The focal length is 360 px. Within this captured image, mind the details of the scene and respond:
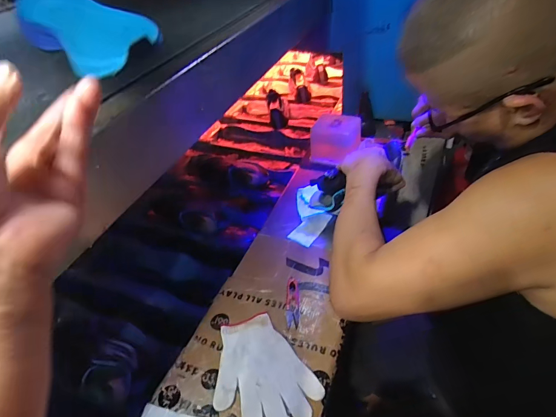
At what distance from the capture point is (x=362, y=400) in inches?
30.62

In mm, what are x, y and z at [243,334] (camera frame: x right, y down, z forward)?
(-58, 214, 616)

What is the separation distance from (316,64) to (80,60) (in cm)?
119.8

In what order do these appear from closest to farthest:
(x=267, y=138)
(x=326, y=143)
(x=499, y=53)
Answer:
(x=499, y=53)
(x=326, y=143)
(x=267, y=138)

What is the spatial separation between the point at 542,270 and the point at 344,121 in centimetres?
64.6

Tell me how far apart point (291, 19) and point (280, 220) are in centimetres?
44.4

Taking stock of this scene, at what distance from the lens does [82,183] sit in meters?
0.221

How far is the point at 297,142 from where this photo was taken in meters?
1.344

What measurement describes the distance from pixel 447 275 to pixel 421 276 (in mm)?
28

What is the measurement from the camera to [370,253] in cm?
47.8

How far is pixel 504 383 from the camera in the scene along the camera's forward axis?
2.221ft

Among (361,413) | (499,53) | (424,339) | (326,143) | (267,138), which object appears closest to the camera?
(499,53)

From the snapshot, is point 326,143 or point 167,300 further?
point 326,143

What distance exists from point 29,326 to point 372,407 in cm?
77.2

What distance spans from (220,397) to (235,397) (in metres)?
0.022

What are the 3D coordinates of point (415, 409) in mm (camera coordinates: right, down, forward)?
(272, 398, 719)

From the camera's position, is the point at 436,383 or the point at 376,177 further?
the point at 436,383

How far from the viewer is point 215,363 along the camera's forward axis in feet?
1.952

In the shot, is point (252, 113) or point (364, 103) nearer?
point (364, 103)

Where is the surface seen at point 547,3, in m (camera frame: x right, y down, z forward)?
(0.240, -0.182, 0.323)

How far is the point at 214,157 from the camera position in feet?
3.805

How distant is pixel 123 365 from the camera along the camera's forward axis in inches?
24.62

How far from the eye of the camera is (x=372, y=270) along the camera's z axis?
0.470m
